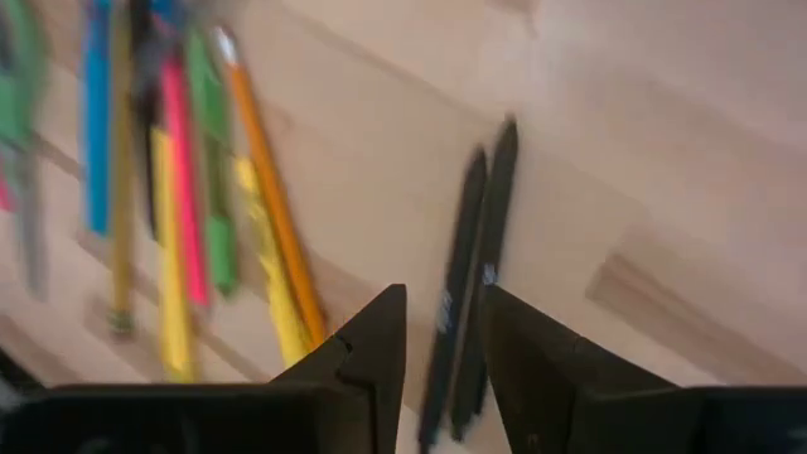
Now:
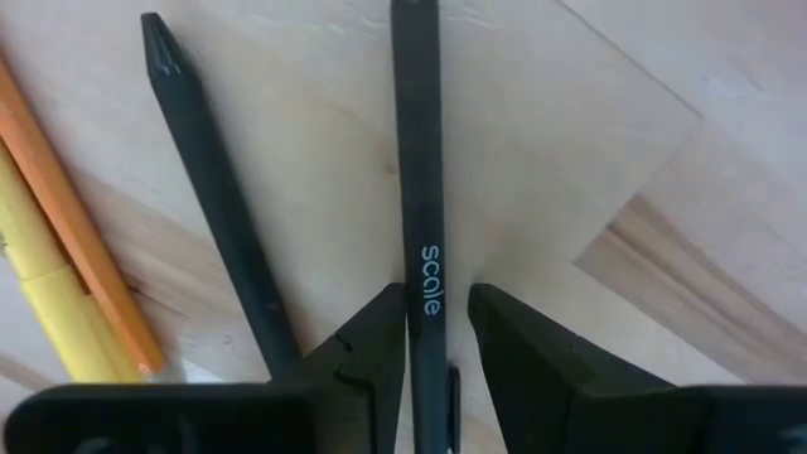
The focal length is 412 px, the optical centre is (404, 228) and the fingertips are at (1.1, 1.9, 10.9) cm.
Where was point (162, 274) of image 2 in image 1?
[341, 307]
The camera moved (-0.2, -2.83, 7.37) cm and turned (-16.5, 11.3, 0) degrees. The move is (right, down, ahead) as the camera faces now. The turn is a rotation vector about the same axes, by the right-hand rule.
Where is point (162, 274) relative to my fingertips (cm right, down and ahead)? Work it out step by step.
Match in image 1: (341, 307)
Lens distortion: small
Corrected for the turn = (341, 307) rotated by (16.5, -11.3, 0) degrees = (255, 188)
Parallax in x = 255 - 162 = 93 px
Pixels from centre = 255 - 404 = -149 px
Depth = (focal length * move right - pixels from centre * move ahead) / parallax = (412 * (-0.2) - (-149) * 7.37) / 93 = (-82.4 - (-1098.13)) / 93 = 1015.73 / 93 = 10.9 cm
Right of the camera = (x - centre x) * depth / focal length = (162 - 404) * 10.9 / 412 = -6.4 cm
Down from the camera = (y - centre y) * depth / focal length = (274 - 228) * 10.9 / 412 = 1.2 cm
Offset = (right, down, depth) - fingertips = (-6.4, 1.2, 10.9) - (1.1, 1.9, 10.9) = (-7.5, -0.7, 0.0) cm
Would closing now pinch that exact spot? no
